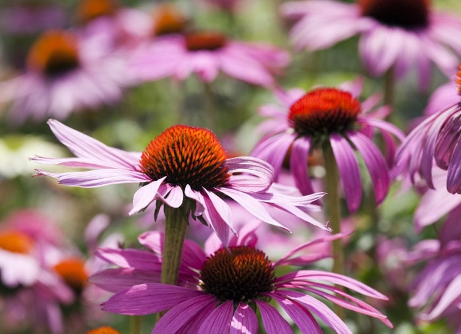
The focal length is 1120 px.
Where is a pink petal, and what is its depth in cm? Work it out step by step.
Location: (348, 171)
Edge pixels: (337, 134), (356, 210)
Size in the image = √((356 - 337)² + (210 - 134)²) = 78 px
Actual size ≈ 3.2 cm
Distance from the camera = focal length × actual size / size in the image = 1120 × 3.2 / 78 = 45.9 cm
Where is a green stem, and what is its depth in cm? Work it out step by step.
Location: (334, 212)
Edge pixels: (328, 142), (342, 318)
Size in the image = √((342 - 328)² + (318 - 142)²) = 177 px
Actual size ≈ 7.6 cm
Distance from the camera = focal length × actual size / size in the image = 1120 × 7.6 / 177 = 48.1 cm
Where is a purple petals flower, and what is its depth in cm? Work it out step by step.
Location: (181, 177)
Edge pixels: (31, 159), (318, 198)
Size in the image = √((318 - 31)² + (198 - 159)²) = 290 px
Actual size ≈ 11.1 cm
Distance from the camera = focal length × actual size / size in the image = 1120 × 11.1 / 290 = 42.9 cm
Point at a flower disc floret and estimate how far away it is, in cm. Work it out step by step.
Location: (186, 158)
Edge pixels: (143, 151), (224, 164)
Size in the image = √((224 - 143)² + (164 - 151)²) = 82 px
Actual size ≈ 3.1 cm
Distance from the camera = focal length × actual size / size in the image = 1120 × 3.1 / 82 = 42.3 cm
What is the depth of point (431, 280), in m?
0.472
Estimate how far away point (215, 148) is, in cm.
43.9
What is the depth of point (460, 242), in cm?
47.8
